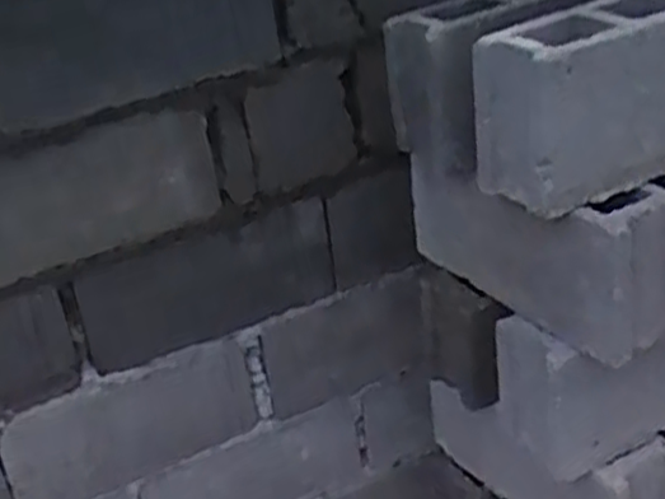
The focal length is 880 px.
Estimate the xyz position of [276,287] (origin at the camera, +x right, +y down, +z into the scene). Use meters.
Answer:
(-0.087, 0.058, 1.364)

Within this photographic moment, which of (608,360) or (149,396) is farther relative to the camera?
(149,396)

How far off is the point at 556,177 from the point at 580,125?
61 millimetres

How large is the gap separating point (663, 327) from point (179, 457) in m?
0.777

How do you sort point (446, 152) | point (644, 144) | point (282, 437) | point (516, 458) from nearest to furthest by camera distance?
1. point (644, 144)
2. point (446, 152)
3. point (516, 458)
4. point (282, 437)

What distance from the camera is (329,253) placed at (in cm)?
140.2

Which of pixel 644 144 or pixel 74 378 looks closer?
pixel 644 144

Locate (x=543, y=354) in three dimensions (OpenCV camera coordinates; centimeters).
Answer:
(25.9, 12.9, 109.5)

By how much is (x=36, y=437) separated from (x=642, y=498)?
0.854 m

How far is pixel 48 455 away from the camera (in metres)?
1.311

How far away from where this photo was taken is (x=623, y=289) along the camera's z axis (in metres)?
0.996

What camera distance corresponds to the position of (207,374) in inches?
54.34

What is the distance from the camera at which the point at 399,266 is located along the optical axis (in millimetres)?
1465

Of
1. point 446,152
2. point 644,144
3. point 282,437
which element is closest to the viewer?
point 644,144

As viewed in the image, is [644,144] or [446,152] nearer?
[644,144]

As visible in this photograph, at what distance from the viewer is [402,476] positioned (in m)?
1.672

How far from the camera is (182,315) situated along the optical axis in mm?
1263

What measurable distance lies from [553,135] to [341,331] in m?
0.618

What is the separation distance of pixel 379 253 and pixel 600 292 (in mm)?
481

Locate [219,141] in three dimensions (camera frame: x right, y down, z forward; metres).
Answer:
(-0.158, -0.150, 1.227)

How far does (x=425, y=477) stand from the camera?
5.548 feet

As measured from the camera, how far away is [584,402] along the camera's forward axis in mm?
1089

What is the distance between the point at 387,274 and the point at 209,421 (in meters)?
0.378
